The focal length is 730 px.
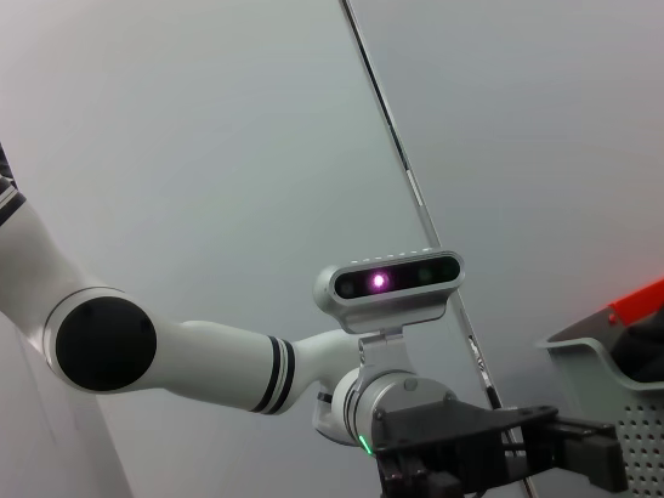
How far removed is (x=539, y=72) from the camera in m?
0.71

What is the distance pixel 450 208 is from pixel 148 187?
0.30m

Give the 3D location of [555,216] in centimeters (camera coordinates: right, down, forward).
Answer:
(21.8, -3.1, 71.2)

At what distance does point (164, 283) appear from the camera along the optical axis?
73.6cm

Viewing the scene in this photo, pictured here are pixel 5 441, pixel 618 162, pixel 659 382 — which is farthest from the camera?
pixel 5 441

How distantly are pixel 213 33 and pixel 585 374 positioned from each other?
46.7 cm

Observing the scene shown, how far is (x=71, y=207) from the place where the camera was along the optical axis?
2.430ft

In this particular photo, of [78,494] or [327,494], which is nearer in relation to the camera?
[327,494]

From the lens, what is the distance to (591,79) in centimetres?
71.0

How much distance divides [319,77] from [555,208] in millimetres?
263

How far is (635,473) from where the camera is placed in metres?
0.56

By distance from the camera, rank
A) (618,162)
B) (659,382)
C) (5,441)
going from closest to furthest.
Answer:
(659,382) → (618,162) → (5,441)

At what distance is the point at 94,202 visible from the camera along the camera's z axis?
74.2cm

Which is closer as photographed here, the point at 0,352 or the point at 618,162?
the point at 618,162

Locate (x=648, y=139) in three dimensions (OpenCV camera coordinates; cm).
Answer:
(30.6, -10.6, 70.7)

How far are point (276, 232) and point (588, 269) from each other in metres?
0.31

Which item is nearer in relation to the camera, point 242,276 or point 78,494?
point 242,276

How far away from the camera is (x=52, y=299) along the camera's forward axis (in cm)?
41.3

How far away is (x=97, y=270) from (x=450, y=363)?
1.184 feet

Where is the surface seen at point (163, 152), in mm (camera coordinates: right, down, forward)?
(-166, -95, 734)

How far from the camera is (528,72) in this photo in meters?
0.71

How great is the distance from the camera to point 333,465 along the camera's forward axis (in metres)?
0.72

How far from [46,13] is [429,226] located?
1.399ft
